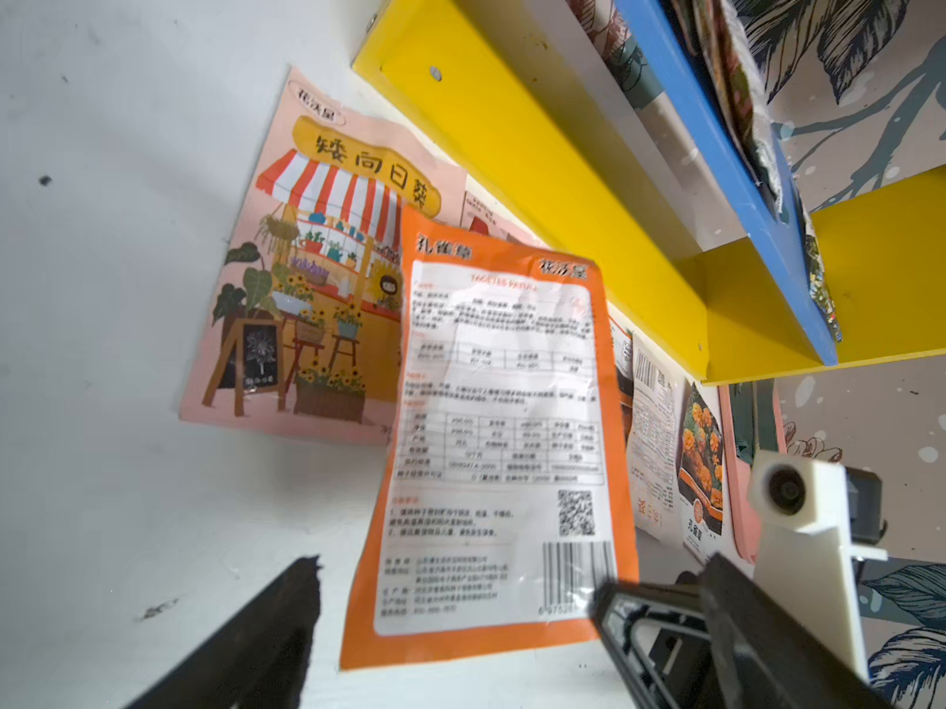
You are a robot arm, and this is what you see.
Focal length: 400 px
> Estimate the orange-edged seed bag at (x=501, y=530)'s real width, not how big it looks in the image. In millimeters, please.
My estimate is 98 mm.
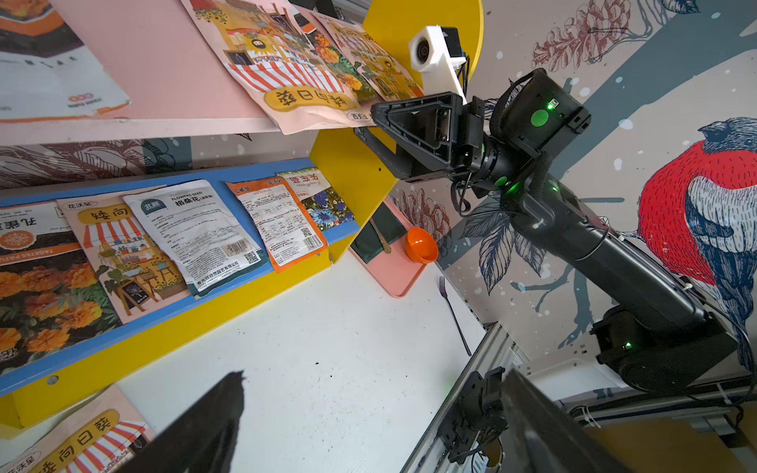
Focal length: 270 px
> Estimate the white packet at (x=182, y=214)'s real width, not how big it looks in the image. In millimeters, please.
My estimate is 105 mm.
